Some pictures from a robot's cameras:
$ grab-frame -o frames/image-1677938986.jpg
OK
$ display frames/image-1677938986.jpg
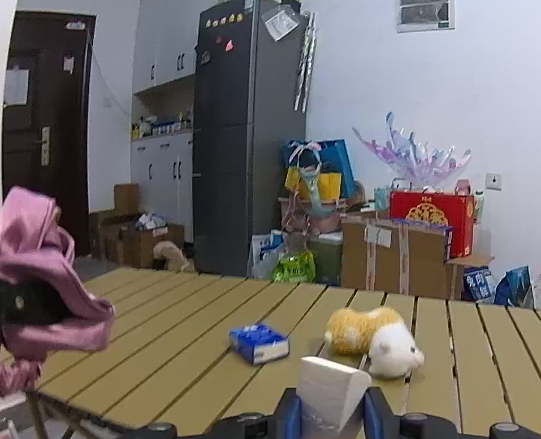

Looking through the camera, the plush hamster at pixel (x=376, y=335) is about 0.49 metres away.
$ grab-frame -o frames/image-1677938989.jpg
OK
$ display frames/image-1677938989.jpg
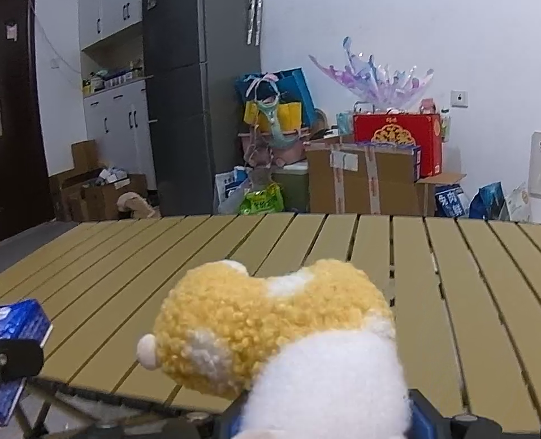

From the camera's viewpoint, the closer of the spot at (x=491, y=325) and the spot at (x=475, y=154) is the spot at (x=491, y=325).
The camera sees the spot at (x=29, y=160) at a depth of 3.14 metres.
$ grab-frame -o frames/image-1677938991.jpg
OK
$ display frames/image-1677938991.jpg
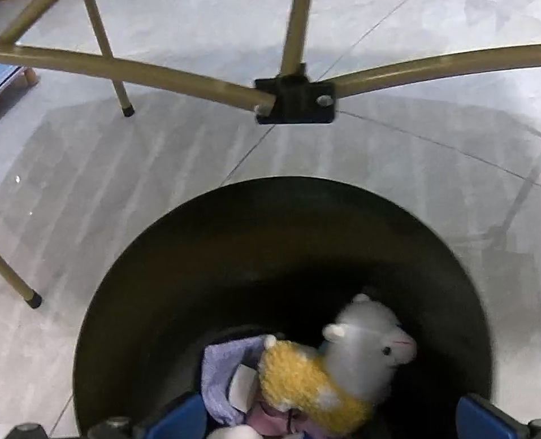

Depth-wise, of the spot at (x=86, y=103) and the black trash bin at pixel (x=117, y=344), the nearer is the black trash bin at pixel (x=117, y=344).
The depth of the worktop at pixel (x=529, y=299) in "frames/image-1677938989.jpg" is 0.42 metres.
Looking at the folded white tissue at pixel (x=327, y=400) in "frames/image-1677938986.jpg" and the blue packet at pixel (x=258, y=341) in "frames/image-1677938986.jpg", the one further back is the blue packet.
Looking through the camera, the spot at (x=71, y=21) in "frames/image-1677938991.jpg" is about 1.33 metres away.
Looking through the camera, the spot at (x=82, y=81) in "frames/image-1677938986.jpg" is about 3.32 metres away.
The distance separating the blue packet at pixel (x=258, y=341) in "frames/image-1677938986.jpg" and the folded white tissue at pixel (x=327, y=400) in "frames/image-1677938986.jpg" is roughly 0.40 metres.
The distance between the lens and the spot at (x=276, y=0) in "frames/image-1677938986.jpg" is 2.45 metres.
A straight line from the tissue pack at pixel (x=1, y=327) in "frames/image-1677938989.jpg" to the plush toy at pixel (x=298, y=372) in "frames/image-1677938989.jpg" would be 0.17 metres long.
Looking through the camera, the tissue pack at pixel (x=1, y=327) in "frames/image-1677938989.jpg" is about 0.19 metres away.
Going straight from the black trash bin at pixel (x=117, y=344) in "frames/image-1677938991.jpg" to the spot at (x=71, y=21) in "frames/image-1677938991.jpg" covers 1.54 metres.
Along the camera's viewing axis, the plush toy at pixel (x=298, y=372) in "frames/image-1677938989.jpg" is 0.11 metres out.
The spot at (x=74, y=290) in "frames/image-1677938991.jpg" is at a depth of 0.57 metres.
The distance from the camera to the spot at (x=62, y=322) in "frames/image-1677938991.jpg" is 0.54 metres.
